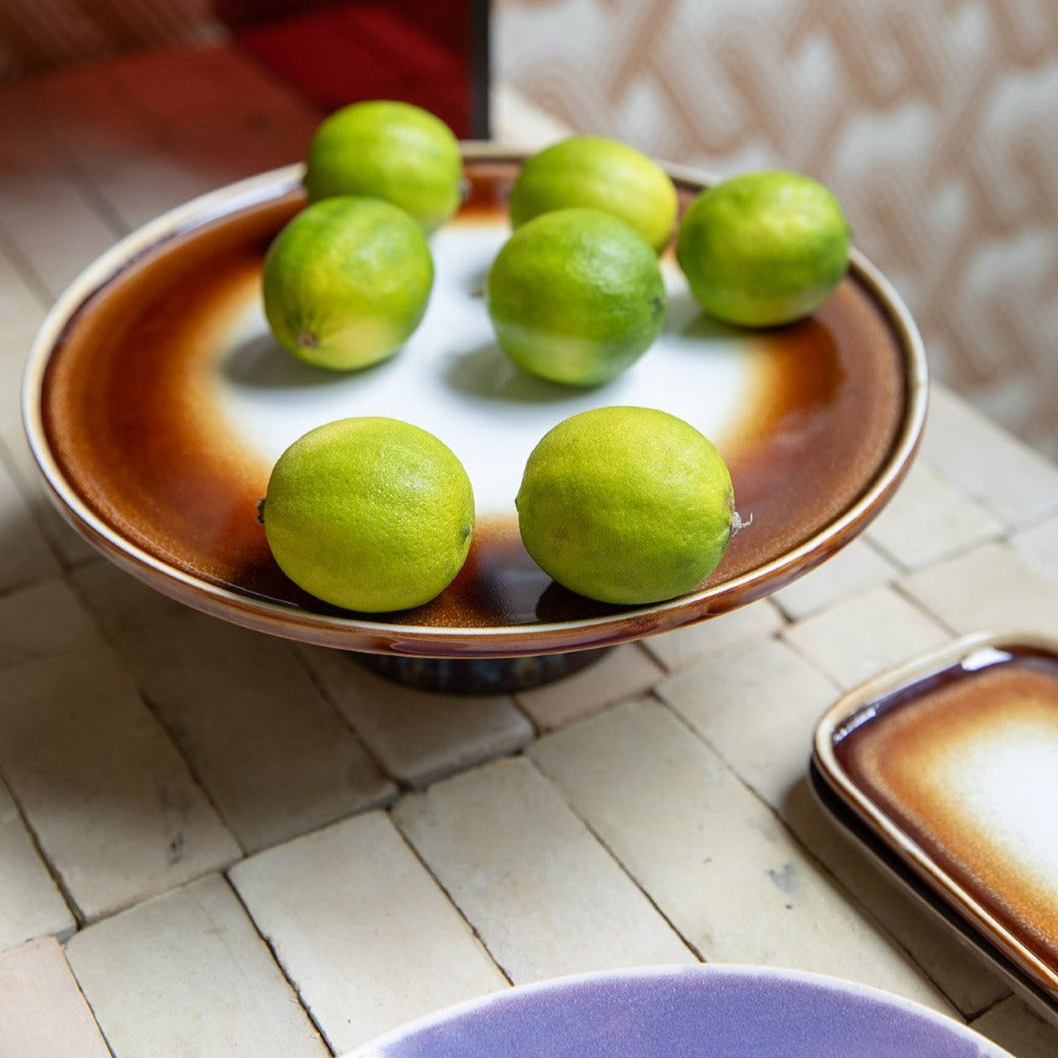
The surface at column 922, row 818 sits 582 mm from the camera.
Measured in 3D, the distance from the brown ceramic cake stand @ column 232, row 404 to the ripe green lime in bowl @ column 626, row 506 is 155 mm.
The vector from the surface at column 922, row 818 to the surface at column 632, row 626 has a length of 114 mm.
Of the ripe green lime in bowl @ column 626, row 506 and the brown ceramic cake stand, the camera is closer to the ripe green lime in bowl.
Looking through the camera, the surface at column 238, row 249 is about 699 mm away.
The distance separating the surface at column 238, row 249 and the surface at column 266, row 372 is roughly 81 mm.
